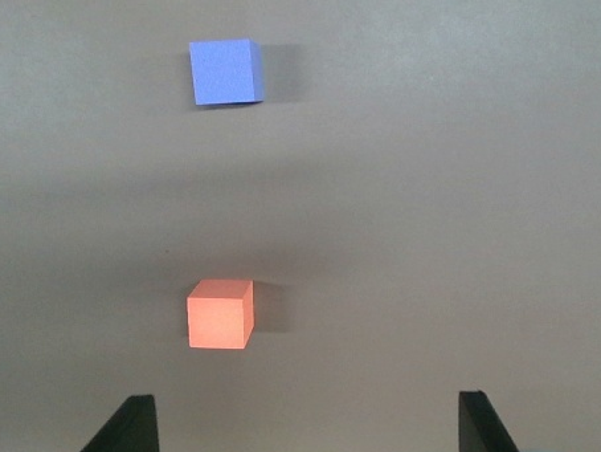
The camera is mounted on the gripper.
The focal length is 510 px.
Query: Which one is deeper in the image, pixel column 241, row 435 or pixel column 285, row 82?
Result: pixel column 241, row 435
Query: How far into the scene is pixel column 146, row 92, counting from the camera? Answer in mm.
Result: 578 mm.
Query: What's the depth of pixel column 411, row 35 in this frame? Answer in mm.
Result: Estimated at 532 mm.
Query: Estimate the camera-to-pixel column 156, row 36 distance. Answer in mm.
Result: Pixel column 156, row 36 sits about 560 mm away.
